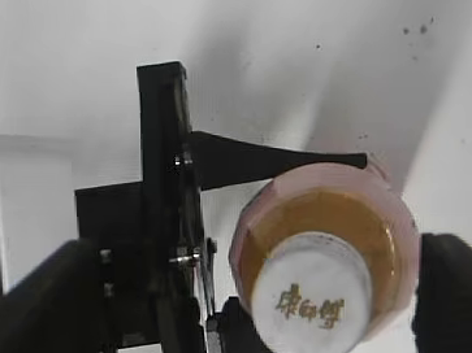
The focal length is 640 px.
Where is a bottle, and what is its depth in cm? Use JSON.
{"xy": [325, 243], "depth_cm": 16.1}
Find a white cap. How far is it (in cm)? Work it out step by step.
Location: (311, 292)
Edges: (251, 298), (371, 298)
Span in the image = 371 - 251 = 120 px
Real span ~ 2.9 cm
Distance = focal length * real span / span in the image = 640 * 2.9 / 120 = 15.5 cm
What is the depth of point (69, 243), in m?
0.12
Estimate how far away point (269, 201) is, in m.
0.20
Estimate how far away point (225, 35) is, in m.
0.38
